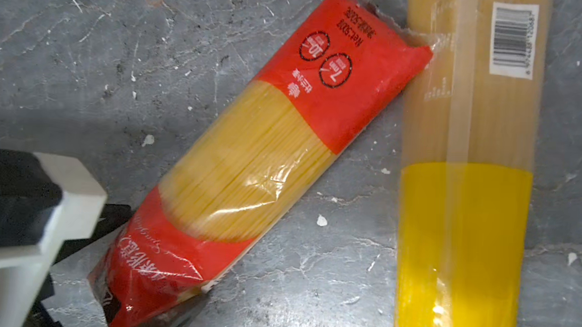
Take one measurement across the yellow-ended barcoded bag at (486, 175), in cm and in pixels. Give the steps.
Real size ≈ 7.0 cm
Edge pixels: (403, 165), (532, 181)
Size in pixels = sqrt((532 - 403)^2 + (181 - 165)^2) = 130 px
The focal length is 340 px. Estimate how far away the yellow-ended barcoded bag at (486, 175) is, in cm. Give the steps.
Distance = focal length * real size / size in pixels = 340 * 7.0 / 130 = 18.3 cm
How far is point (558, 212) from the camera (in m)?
0.20
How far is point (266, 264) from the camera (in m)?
0.25
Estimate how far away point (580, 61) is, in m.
0.20
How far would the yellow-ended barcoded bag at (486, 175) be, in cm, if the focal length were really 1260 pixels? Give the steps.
Distance = focal length * real size / size in pixels = 1260 * 7.0 / 130 = 67.8 cm
